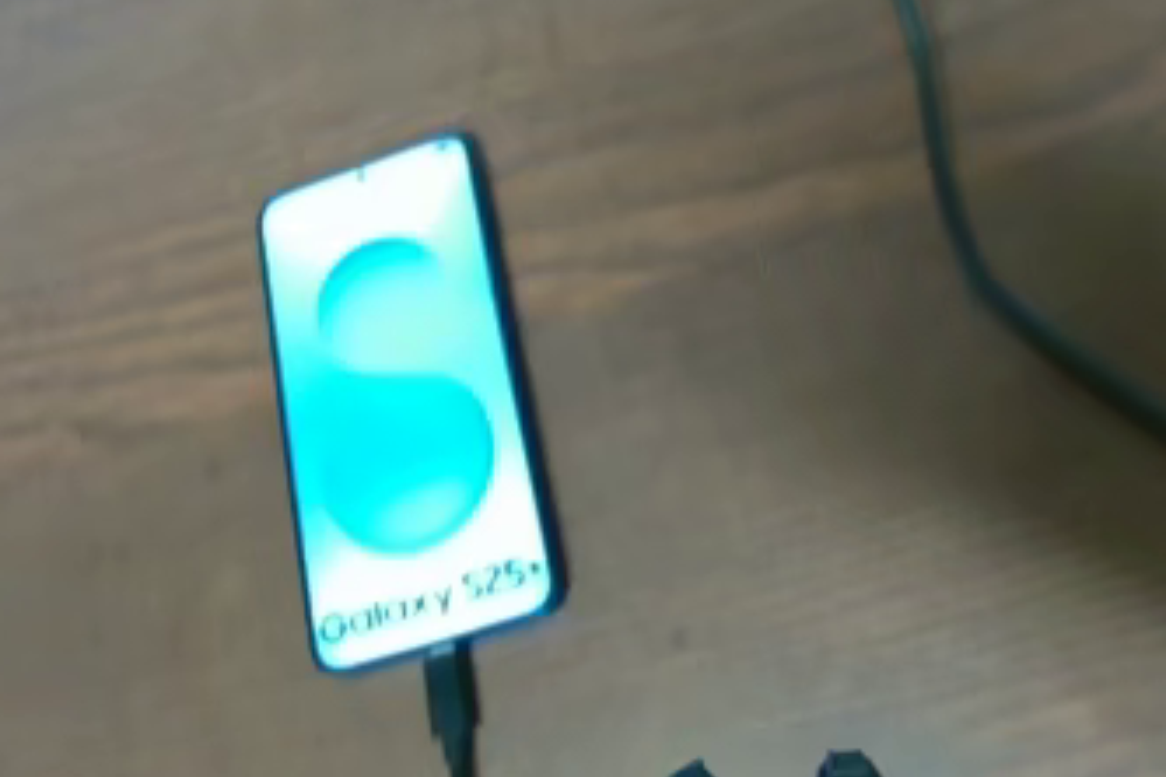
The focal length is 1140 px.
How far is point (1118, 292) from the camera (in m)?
0.31
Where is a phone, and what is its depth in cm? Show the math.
Pixel: (407, 411)
Edges: (283, 425), (524, 379)
Size in the image = √((524 - 283)² + (425 - 379)²) = 245 px
Actual size ≈ 7.5 cm
Depth = focal length · actual size / size in the image = 1140 · 7.5 / 245 = 34.9 cm
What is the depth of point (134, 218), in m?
0.38
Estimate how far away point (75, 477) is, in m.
0.36
